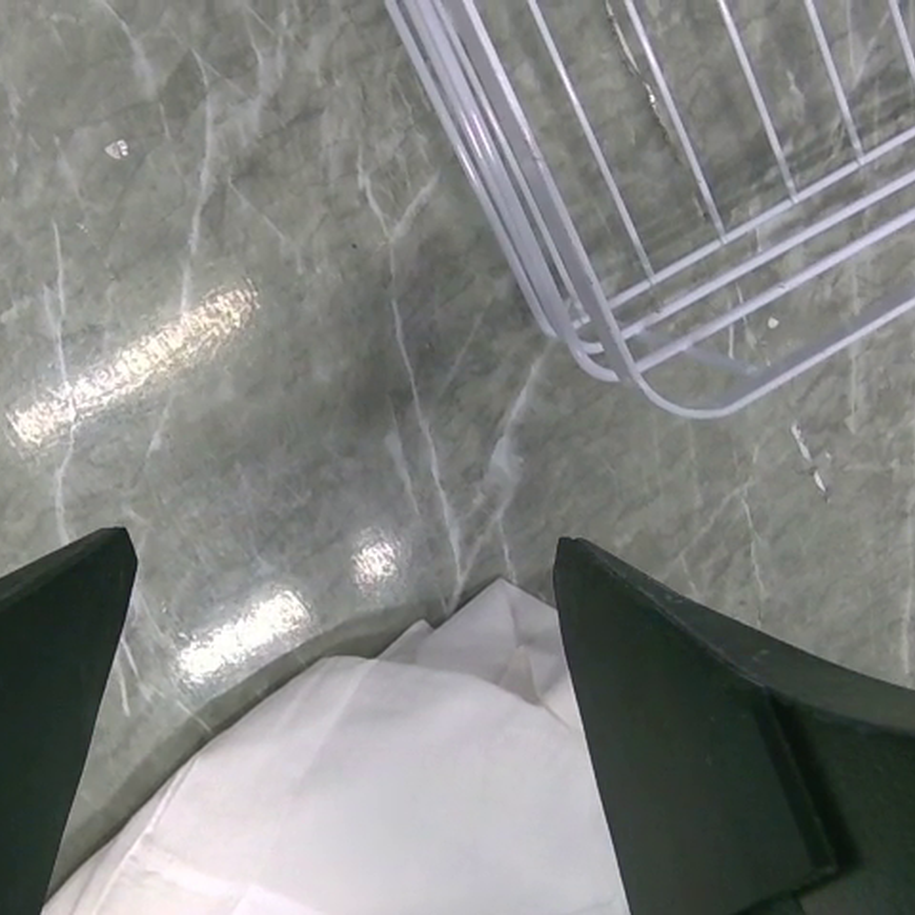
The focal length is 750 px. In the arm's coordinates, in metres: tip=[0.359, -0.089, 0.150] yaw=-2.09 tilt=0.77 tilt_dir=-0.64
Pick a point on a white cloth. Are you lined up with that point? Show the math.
White cloth: pixel (418, 780)
Spot straight below the gripper: (319, 464)
Error right in the image: about 0.033 m
Error up in the image: about -0.107 m
Image right, in the arm's axes = (cos(yaw), sin(yaw)) = (cos(-2.09), sin(-2.09)) = (-0.496, -0.868)
Image up, in the arm's axes = (-sin(yaw), cos(yaw)) = (0.868, -0.496)
Move = error right * image right + error up * image up = 0.033 * (-0.496, -0.868) + (-0.107) * (0.868, -0.496) = (-0.109, 0.024) m
Target = tip + move = (0.359, -0.089) + (-0.109, 0.024) = (0.250, -0.065) m
Length of the move = sqrt((-0.109)^2 + 0.024^2) = 0.112 m
Lined up (within 0.02 m)? 0.112 >= 0.02, so no
